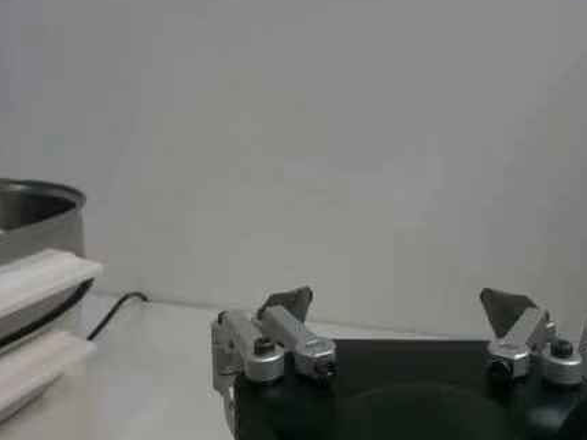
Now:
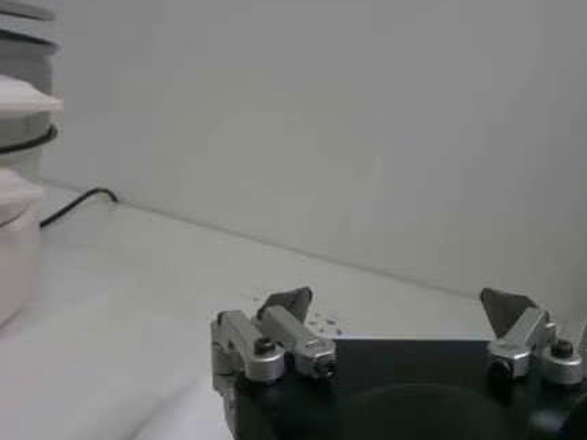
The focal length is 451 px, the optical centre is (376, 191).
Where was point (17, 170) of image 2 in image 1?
[67, 323]
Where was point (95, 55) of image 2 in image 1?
[108, 165]
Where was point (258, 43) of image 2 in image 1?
[259, 134]
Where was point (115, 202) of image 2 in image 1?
[146, 301]
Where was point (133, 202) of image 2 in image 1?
[161, 298]
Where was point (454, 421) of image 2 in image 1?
on the gripper
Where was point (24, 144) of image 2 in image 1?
[70, 298]
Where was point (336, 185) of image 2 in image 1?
[352, 256]
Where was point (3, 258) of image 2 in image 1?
[63, 403]
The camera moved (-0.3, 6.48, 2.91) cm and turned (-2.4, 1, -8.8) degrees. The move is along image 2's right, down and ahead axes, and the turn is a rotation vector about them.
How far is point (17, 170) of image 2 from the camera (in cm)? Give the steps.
Match in image 1: (67, 323)
Lens distortion: small
Without the rotation = (67, 323) rotated by (2.4, -1, 8.8) degrees = (43, 255)
Shift in y = 255 − 170 = 85 px
Pixels from centre = 255 − 191 = 64 px
Depth = (focal length × move down − pixels from centre × move ahead) / shift = (451 × 6.48 − 64 × 2.91) / 85 = (2922.48 − 186.24) / 85 = 2736.24 / 85 = 32.2 cm
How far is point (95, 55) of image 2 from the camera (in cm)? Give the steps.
Match in image 1: (108, 165)
Lens distortion: small
Without the rotation = (108, 165) rotated by (2.4, -1, 8.8) degrees = (105, 104)
Shift in y = 104 − 55 = 49 px
Pixels from centre = 104 − 191 = -87 px
Depth = (focal length × move down − pixels from centre × move ahead) / shift = (451 × 6.48 − (-87) × 2.91) / 49 = (2922.48 − (-253.17)) / 49 = 3175.65 / 49 = 64.8 cm
